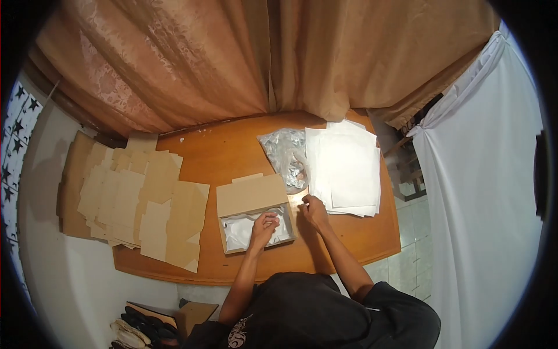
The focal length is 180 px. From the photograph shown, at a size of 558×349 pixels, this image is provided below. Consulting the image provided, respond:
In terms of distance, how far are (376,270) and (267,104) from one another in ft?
4.987

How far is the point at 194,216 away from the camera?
71.2 cm

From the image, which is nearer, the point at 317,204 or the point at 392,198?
the point at 317,204

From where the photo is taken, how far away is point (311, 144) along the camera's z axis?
30.70 inches

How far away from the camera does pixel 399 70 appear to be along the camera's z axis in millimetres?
498

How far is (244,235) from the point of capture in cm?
68.3

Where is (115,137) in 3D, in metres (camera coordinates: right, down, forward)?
(-0.959, -0.230, 0.744)

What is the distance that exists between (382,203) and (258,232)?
0.567m

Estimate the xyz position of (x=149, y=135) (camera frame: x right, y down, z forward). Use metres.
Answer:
(-0.684, -0.219, 0.796)

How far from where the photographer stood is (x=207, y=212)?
720mm

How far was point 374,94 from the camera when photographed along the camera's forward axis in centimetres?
67.3

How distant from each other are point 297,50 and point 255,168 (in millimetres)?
500

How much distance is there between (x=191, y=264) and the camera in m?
0.646

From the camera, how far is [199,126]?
2.785 feet

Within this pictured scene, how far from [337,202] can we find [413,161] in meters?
1.210

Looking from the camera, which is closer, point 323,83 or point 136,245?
point 323,83

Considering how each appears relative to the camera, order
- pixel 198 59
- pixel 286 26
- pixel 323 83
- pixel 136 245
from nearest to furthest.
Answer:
pixel 286 26 < pixel 198 59 < pixel 323 83 < pixel 136 245

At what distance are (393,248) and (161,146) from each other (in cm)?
124.1

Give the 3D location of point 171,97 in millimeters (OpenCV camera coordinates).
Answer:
(-393, -297, 556)

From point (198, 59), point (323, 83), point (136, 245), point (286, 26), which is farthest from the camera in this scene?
point (136, 245)

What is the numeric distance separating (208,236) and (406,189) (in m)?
1.680

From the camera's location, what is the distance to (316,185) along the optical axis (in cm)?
71.8
